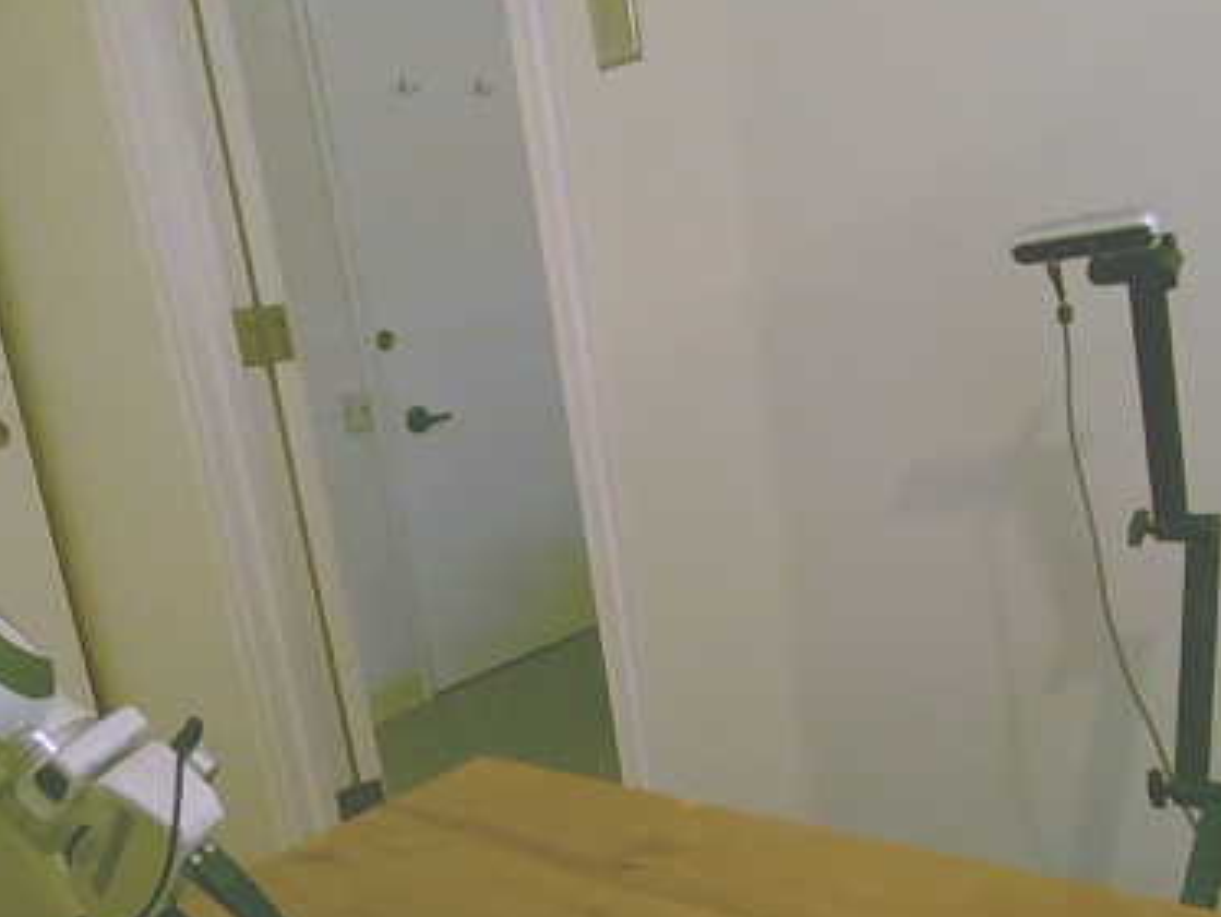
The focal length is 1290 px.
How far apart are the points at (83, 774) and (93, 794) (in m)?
0.01
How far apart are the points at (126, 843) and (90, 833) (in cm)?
3.2
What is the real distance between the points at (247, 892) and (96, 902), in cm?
15.4
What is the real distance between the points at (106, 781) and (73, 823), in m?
0.07
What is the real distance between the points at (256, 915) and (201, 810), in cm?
8.2
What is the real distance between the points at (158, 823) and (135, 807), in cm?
1.8
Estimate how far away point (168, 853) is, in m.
0.83
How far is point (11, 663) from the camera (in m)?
0.79
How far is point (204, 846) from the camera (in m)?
0.84
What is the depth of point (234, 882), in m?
0.84
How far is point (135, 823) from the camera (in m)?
0.83
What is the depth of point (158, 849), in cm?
83.0
